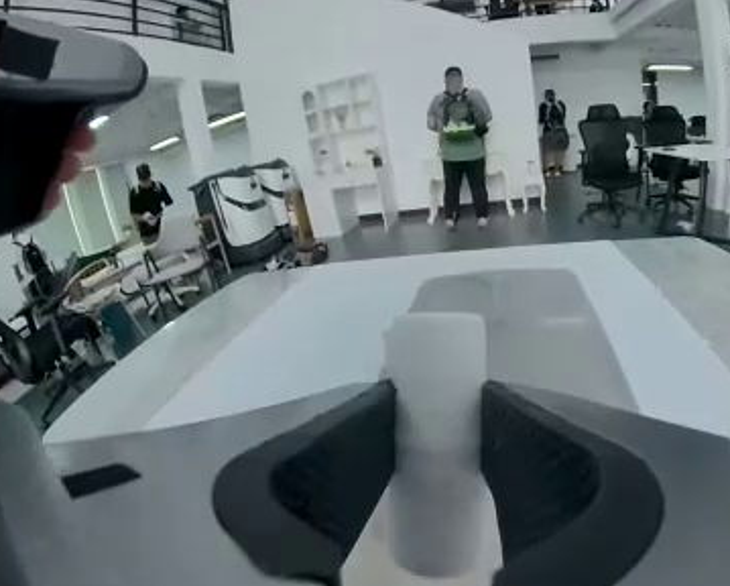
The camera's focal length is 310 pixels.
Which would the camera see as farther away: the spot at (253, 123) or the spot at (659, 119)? the spot at (253, 123)
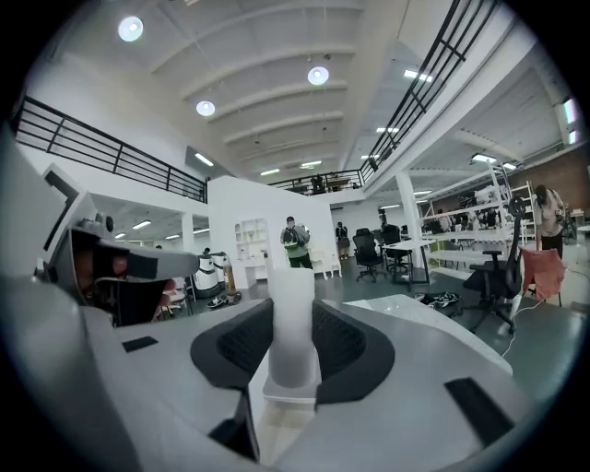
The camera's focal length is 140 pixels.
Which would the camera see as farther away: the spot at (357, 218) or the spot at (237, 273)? the spot at (357, 218)
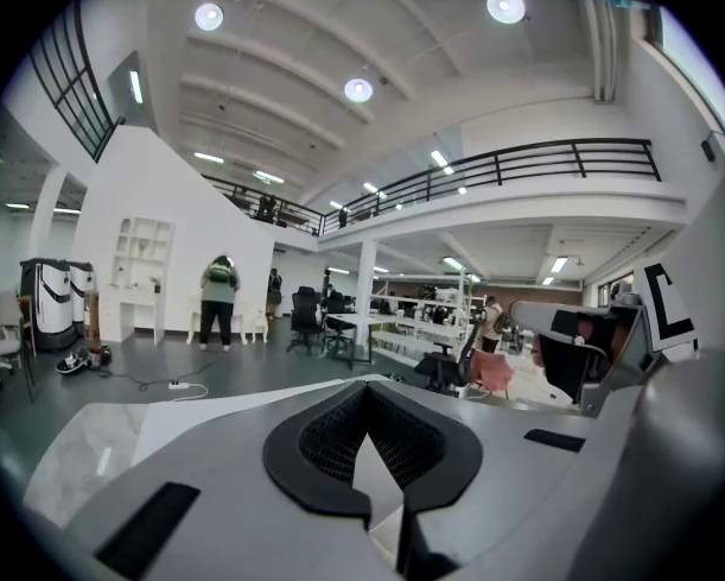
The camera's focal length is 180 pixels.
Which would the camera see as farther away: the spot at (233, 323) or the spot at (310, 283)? the spot at (310, 283)
